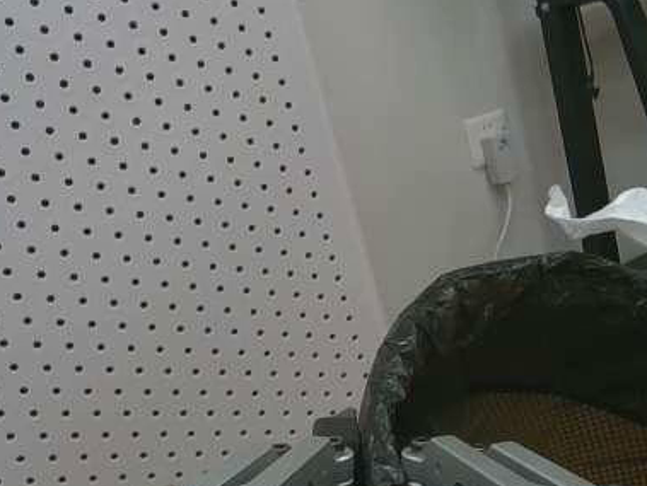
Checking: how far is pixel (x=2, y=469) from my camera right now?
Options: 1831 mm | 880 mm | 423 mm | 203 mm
423 mm
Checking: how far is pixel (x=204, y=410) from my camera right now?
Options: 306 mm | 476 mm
476 mm
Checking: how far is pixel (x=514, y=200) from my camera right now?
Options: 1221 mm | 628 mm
1221 mm
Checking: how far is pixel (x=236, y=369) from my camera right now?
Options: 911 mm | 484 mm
484 mm
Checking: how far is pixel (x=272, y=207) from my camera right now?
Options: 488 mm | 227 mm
488 mm
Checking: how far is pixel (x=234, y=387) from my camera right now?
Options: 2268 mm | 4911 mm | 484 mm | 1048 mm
484 mm
